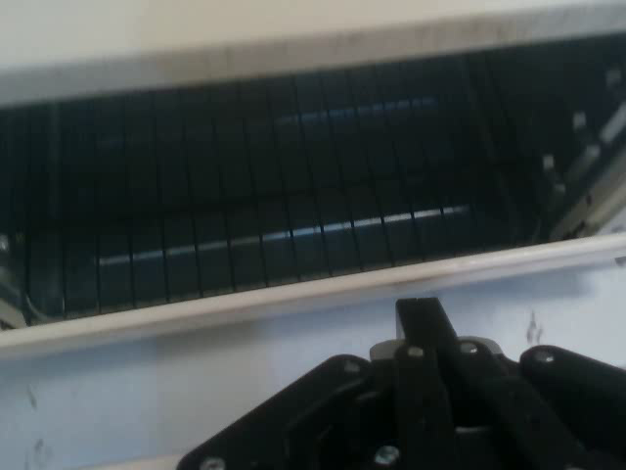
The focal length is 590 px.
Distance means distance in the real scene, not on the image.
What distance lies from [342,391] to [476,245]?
0.35m

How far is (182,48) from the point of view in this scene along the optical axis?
0.567ft

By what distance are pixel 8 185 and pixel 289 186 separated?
0.664ft

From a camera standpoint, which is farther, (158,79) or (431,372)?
(158,79)

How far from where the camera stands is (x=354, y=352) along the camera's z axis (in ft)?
1.40

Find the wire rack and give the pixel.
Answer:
(275,245)

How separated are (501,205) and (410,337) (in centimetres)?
33.9

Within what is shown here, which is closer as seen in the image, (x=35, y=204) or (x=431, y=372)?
(x=431, y=372)

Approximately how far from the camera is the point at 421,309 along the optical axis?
0.537ft

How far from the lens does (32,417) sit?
1.324ft

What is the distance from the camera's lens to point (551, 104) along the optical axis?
390 millimetres

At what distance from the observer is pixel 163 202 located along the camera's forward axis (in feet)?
1.51

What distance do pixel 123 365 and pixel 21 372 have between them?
70mm

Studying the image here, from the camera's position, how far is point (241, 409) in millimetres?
411

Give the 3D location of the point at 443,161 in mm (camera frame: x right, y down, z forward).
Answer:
(105, -59, 480)

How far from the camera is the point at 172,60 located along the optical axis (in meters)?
0.17

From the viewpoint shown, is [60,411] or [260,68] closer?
[260,68]

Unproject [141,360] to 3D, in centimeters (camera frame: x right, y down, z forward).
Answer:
(-12.2, 9.0, 42.1)
